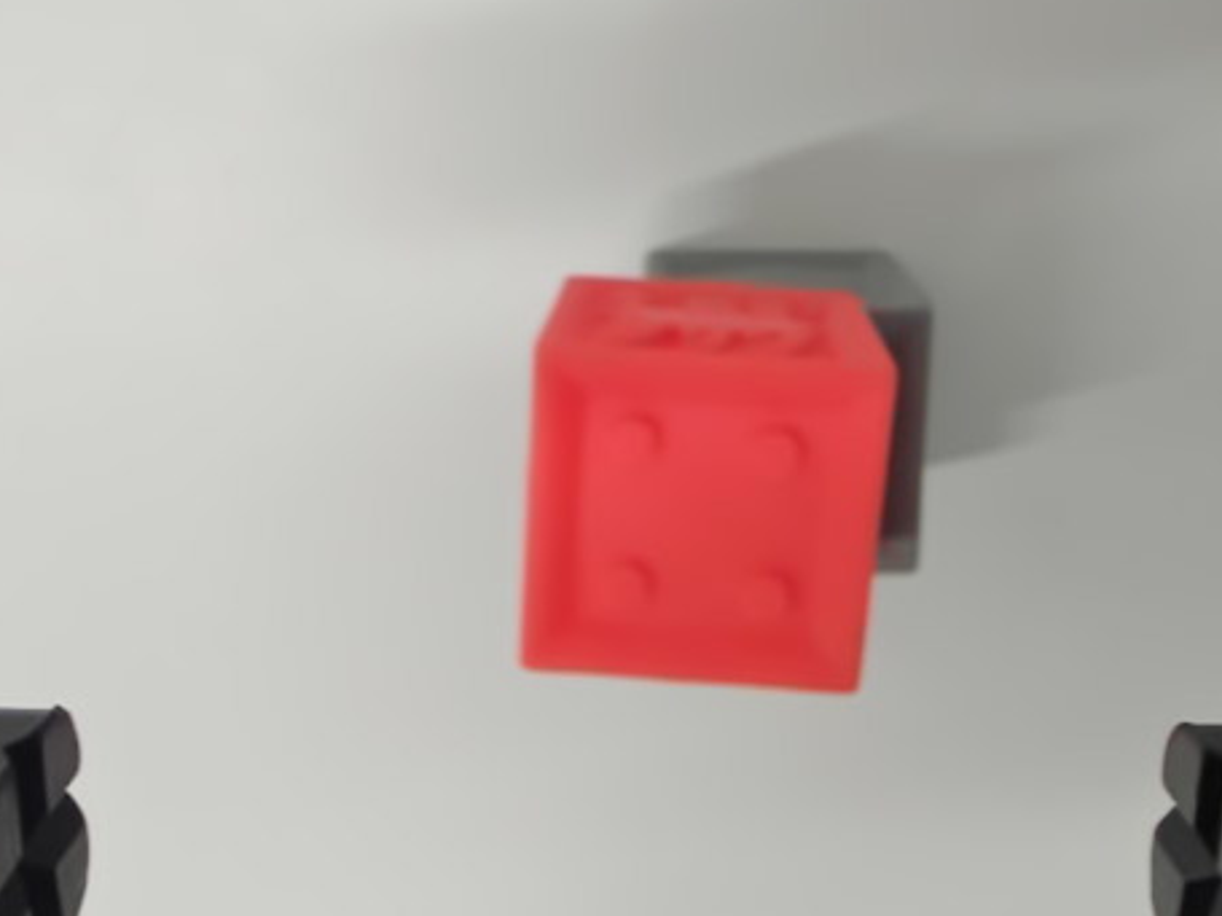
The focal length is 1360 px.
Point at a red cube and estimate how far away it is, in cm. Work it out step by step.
Position in the image: (713, 415)
Endpoints: (533, 467), (881, 494)
Size in the image = sqrt((881 - 533)^2 + (494 - 467)^2) = 349 px
Physical size: about 5.3 cm
Depth = focal length * physical size / size in the image = 1360 * 5.3 / 349 = 20.7 cm
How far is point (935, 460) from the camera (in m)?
0.32
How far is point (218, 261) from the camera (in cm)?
30.3
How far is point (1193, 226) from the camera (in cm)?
30.1
